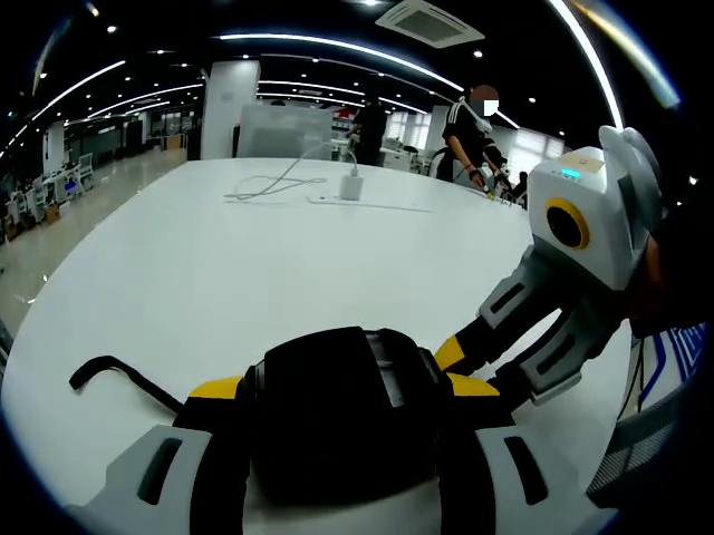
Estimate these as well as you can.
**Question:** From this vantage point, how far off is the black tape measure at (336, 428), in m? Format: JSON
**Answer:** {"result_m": 0.062}

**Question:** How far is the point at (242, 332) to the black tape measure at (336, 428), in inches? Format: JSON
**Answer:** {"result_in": 5.3}

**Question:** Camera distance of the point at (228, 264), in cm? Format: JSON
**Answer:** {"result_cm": 23.6}

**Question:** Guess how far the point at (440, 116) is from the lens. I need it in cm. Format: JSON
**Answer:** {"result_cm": 473.3}

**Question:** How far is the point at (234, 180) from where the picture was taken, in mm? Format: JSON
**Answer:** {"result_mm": 531}

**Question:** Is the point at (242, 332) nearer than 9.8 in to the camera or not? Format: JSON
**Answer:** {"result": true}

